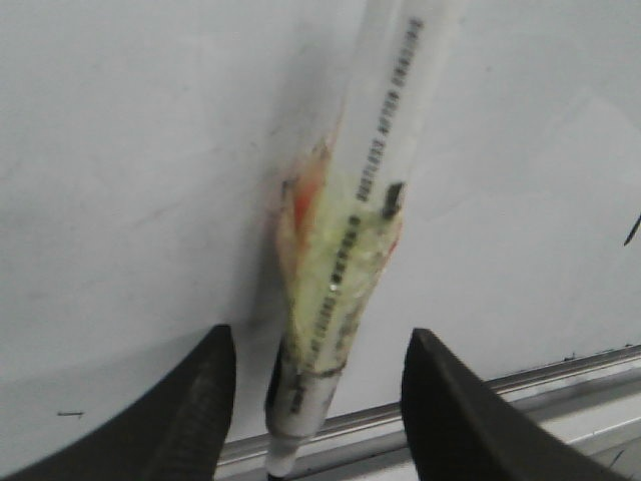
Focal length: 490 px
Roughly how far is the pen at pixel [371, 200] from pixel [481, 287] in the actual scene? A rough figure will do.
76 mm.
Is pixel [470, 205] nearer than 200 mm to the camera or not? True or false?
True.
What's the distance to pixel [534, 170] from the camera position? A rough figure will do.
123 mm.
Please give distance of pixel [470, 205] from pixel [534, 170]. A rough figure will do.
18 mm.
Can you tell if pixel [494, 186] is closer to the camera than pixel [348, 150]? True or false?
False.
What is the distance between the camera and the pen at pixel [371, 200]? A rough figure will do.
81 mm.
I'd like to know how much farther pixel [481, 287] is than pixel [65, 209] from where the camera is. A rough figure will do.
58 mm.
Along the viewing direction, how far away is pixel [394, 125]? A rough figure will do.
75 mm.
